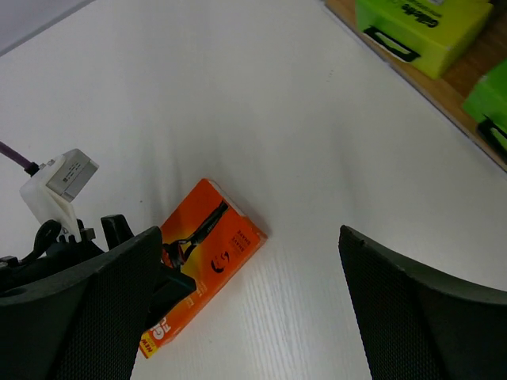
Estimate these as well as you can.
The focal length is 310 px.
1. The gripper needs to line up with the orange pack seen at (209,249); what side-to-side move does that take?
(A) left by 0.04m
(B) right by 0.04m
A
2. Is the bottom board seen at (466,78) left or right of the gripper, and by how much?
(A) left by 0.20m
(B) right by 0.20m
B
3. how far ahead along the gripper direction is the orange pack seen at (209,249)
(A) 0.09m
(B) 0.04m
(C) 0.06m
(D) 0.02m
A
